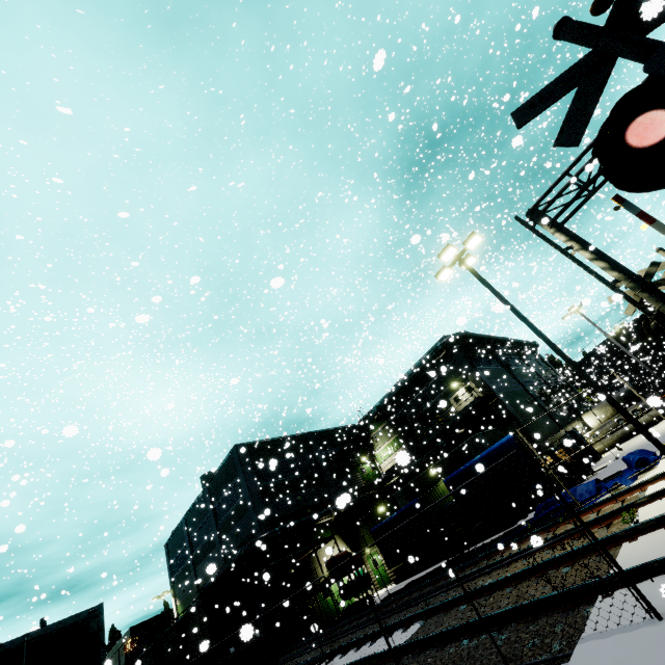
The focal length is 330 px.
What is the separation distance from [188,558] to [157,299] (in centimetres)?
4443

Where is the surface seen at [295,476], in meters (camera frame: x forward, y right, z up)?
(31.72, -3.52, -13.73)

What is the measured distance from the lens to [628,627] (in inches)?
143

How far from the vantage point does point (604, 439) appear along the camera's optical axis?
96.3 ft

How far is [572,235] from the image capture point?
461 inches

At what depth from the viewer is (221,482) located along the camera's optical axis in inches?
1277

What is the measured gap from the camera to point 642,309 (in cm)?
1006

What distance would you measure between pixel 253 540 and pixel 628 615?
26667mm

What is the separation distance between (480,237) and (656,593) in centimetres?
1271

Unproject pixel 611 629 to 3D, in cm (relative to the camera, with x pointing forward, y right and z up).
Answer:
(373, 313, -332)

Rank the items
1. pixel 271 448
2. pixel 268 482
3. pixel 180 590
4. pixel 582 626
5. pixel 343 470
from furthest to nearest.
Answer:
pixel 180 590 → pixel 343 470 → pixel 271 448 → pixel 268 482 → pixel 582 626

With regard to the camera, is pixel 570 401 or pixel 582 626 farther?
pixel 570 401

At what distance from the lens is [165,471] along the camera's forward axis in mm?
6992

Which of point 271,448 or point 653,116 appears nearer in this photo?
point 653,116

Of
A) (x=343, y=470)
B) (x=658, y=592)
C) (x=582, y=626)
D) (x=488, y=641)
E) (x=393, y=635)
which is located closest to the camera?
(x=658, y=592)

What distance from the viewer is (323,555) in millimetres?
27812

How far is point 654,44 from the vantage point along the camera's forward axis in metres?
3.07

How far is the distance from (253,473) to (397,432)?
1606 centimetres

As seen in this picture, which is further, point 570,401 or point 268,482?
point 570,401

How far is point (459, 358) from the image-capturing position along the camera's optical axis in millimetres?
31797

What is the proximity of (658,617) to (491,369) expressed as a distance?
33.0 metres

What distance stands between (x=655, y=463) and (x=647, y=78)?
14384 mm

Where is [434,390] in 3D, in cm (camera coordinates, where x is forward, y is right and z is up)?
(3391, 1044, -588)
